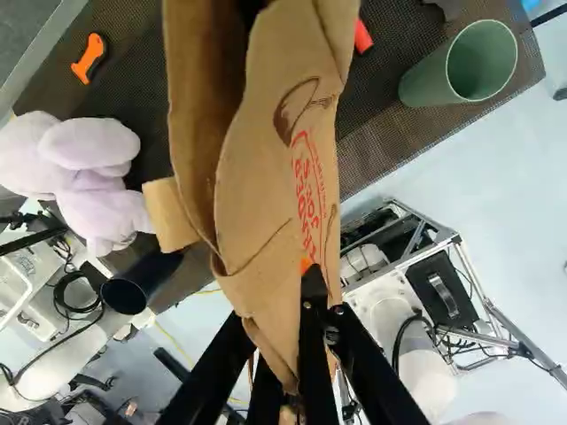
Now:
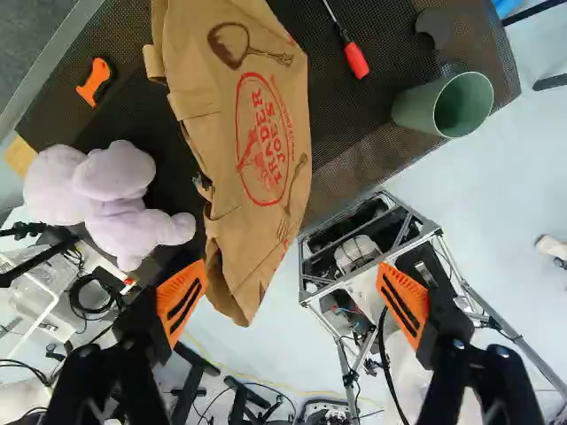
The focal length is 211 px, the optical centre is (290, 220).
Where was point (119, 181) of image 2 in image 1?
[92, 150]
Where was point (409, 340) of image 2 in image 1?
moved
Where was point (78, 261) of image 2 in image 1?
[66, 254]
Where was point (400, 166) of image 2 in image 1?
[410, 154]
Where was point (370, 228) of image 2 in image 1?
[378, 237]
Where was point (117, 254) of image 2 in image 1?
[86, 236]
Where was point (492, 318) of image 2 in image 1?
[522, 344]
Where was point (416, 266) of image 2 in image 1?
[431, 281]
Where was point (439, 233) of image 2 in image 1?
[457, 240]
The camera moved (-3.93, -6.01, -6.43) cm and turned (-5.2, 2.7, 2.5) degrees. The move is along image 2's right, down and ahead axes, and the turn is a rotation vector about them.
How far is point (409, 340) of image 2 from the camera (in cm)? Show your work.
Same point in image 1: it moved, so can't triangulate
Depth ≈ 13.1 cm
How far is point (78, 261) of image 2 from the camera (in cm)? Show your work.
Same point in image 1: (66, 254)
Lens distortion: too large to triangulate
Depth ≈ 78.2 cm
